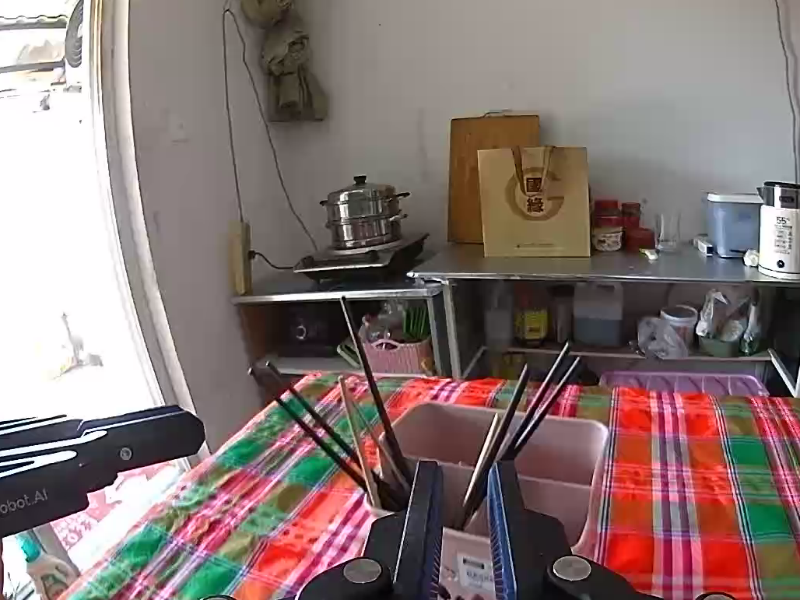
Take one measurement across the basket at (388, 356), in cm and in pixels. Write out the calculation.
Physical size ≈ 20.0 cm
Opposite edges: (367, 358), (433, 357)
Size in the image = √((433 - 367)² + (358 - 357)²) = 66 px
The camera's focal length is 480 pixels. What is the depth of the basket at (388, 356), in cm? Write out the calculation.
Distance from the camera = focal length × physical size / size in the image = 480 × 20.0 / 66 = 145.5 cm
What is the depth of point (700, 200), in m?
1.36
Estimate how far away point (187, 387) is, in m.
1.32
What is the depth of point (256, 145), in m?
1.45
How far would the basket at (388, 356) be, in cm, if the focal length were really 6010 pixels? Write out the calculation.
Distance from the camera = focal length × physical size / size in the image = 6010 × 20.0 / 66 = 1821.2 cm
